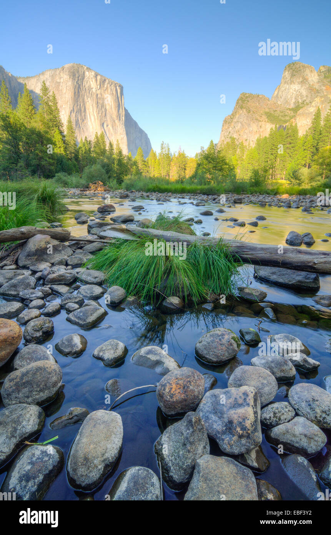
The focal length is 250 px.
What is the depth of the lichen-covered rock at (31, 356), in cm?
216.0
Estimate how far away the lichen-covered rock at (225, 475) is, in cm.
129.7
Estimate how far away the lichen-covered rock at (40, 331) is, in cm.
264.3
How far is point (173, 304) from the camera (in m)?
3.477
